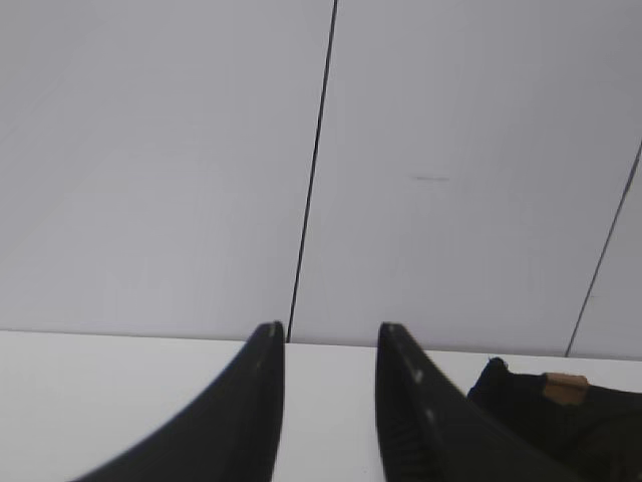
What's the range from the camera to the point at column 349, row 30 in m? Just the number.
0.495
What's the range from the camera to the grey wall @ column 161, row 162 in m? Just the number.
0.511
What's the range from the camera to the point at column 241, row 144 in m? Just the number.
0.517
